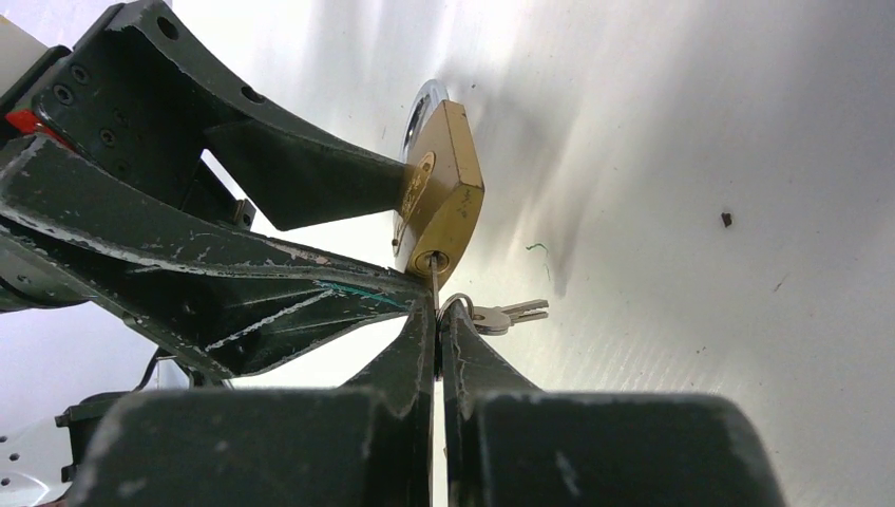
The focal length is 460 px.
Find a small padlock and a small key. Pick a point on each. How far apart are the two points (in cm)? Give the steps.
Small padlock: pixel (442, 190), depth ~ 14.7 cm
Small key: pixel (492, 321), depth ~ 15.8 cm
Gap in the image plane ~ 4.7 cm
Depth gap = 15.8 - 14.7 = 1.1 cm
Distance = sqrt(gap in the image plane**2 + depth gap**2) = sqrt(4.7**2 + 1.1**2) = 4.8 cm
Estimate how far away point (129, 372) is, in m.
0.753
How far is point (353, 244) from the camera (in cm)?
29.9
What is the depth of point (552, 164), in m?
0.185
